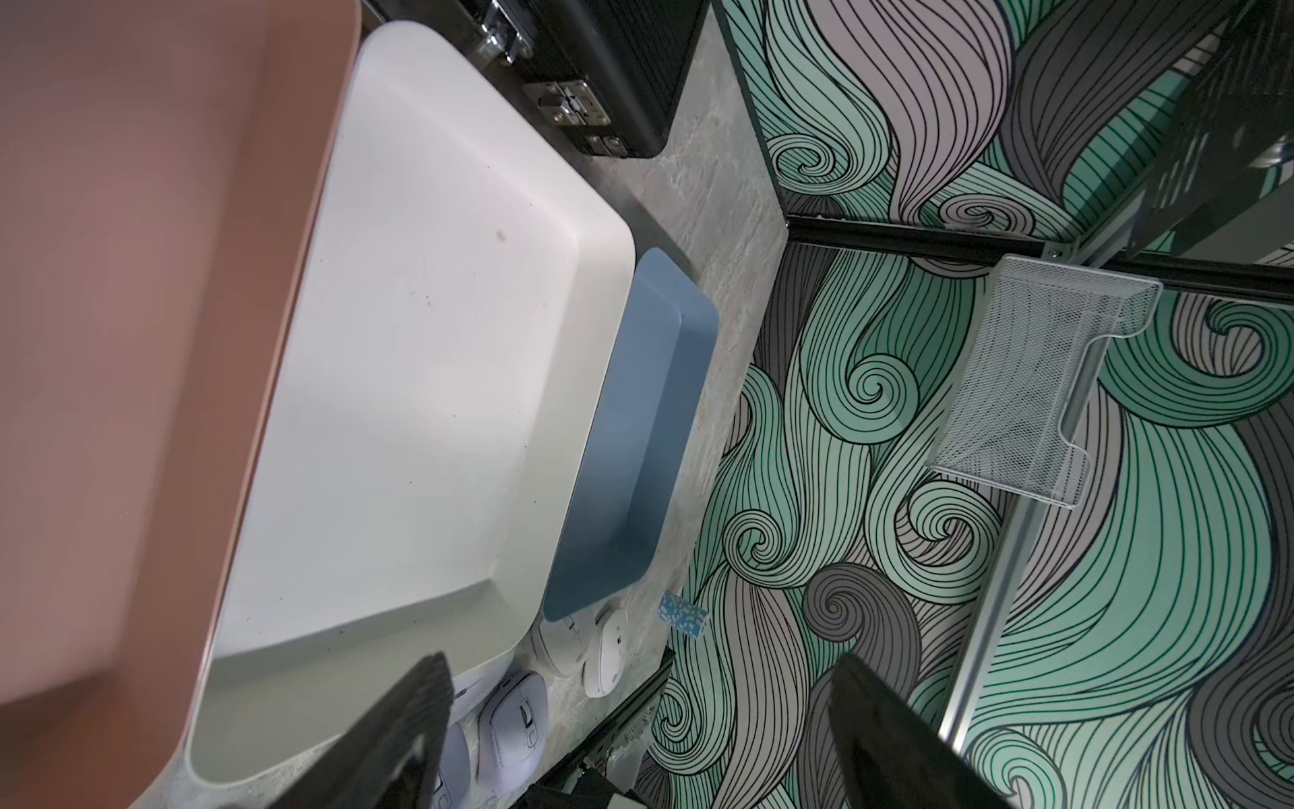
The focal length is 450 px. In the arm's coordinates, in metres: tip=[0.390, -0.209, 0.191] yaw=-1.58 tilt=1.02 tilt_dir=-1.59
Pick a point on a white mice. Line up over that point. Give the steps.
White mice: at (604, 658)
Spot straight below the gripper: (253, 435)
Offset right in the image ~ 0.203 m
Offset up in the image ~ -0.361 m
Image right, in the arm's axes = (cos(yaw), sin(yaw)) = (cos(-1.58), sin(-1.58)) = (-0.009, -1.000)
Image up, in the arm's axes = (-sin(yaw), cos(yaw)) = (1.000, -0.009)
Move = offset right * image right + offset up * image up = 0.203 * (-0.009, -1.000) + (-0.361) * (1.000, -0.009) = (-0.363, -0.200) m
Target = tip + move = (0.390, -0.209) + (-0.363, -0.200) = (0.027, -0.409) m
Distance to move = sqrt((-0.363)**2 + (-0.200)**2) = 0.414 m
Already lined up (within 0.02 m)? 0.414 >= 0.02, so no
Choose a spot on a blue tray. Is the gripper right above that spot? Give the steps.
Blue tray: at (667, 335)
Spot straight below the gripper: (253, 435)
Offset right in the image ~ 0.337 m
Offset up in the image ~ -0.057 m, ignoring height (the point only appears above the landing spot because of the viewpoint)
Image right, in the arm's axes = (cos(yaw), sin(yaw)) = (cos(-1.58), sin(-1.58)) = (-0.009, -1.000)
Image up, in the arm's axes = (-sin(yaw), cos(yaw)) = (1.000, -0.009)
Move = offset right * image right + offset up * image up = 0.337 * (-0.009, -1.000) + (-0.057) * (1.000, -0.009) = (-0.060, -0.336) m
Target = tip + move = (0.390, -0.209) + (-0.060, -0.336) = (0.330, -0.545) m
Distance to move = sqrt((-0.060)**2 + (-0.336)**2) = 0.341 m
Lined up (within 0.02 m)? 0.341 >= 0.02, so no
